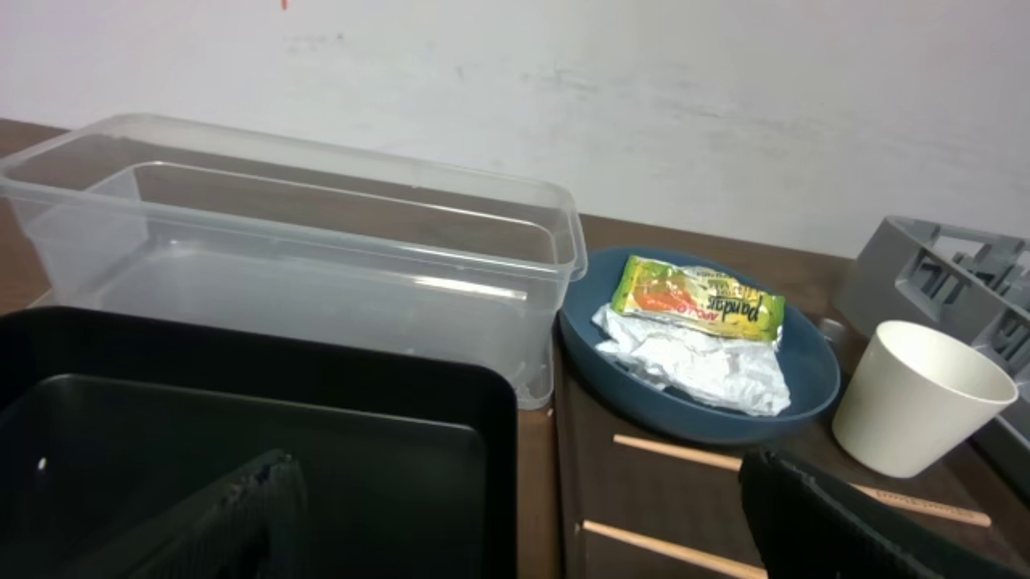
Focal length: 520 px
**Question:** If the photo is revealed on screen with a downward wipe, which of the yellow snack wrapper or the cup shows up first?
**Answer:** The yellow snack wrapper

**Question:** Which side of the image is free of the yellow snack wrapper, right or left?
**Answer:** Left

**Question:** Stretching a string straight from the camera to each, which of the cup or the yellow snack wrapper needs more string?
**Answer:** The yellow snack wrapper

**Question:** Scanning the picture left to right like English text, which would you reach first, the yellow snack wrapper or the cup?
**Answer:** The yellow snack wrapper

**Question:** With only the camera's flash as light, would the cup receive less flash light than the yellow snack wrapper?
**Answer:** No

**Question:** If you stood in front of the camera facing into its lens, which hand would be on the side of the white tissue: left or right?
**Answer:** Left

